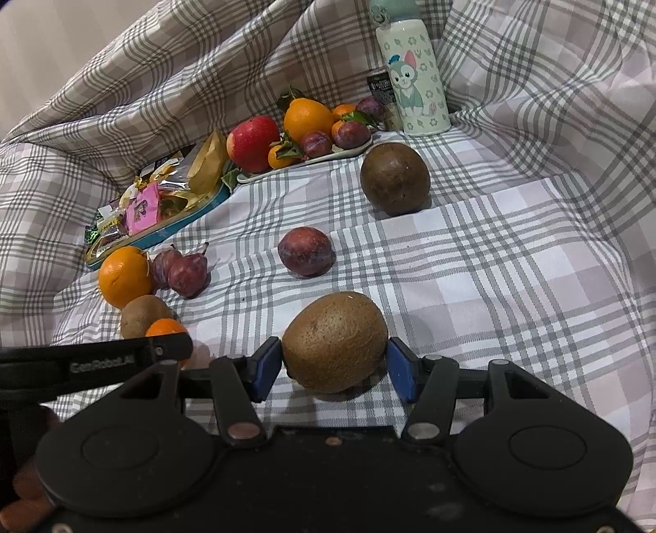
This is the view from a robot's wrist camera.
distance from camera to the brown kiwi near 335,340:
13 cm
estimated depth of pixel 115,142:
42 cm
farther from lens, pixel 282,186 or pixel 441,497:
pixel 282,186
